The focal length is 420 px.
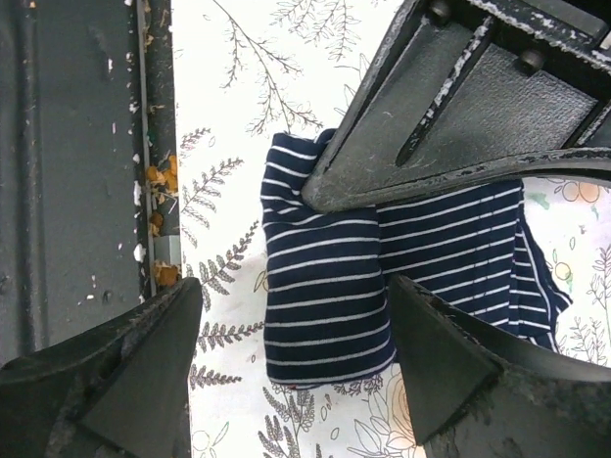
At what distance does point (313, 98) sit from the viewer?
0.196 metres

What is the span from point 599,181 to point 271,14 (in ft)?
0.501

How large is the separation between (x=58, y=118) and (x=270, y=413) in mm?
157

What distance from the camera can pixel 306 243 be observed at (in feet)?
0.509

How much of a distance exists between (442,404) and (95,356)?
0.073 metres

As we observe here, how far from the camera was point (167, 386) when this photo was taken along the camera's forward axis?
108mm

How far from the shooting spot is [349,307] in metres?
0.155

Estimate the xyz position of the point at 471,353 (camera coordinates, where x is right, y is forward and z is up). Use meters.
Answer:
(0.031, 0.080, -0.024)

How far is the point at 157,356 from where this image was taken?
0.330 ft

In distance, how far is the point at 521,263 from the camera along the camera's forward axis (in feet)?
0.614

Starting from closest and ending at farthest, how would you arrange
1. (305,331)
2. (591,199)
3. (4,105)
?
(305,331) → (4,105) → (591,199)

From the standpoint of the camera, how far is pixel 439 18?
4.98 inches

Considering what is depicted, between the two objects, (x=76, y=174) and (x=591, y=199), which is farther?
(x=591, y=199)

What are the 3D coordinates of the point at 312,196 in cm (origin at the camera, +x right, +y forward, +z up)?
(0.2, 15.0, 1.1)

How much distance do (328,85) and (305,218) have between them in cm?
7.6

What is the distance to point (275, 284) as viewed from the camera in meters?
0.160

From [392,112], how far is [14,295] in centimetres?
16.6

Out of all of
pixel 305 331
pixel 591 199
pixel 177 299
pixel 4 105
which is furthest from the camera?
pixel 591 199

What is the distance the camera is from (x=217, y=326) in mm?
182

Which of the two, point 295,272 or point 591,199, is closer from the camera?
point 295,272

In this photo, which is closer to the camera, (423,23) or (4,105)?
(423,23)

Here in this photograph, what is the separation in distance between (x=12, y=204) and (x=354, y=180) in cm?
14.3

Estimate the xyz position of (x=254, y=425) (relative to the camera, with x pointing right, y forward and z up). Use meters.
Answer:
(-0.022, 0.180, -0.085)
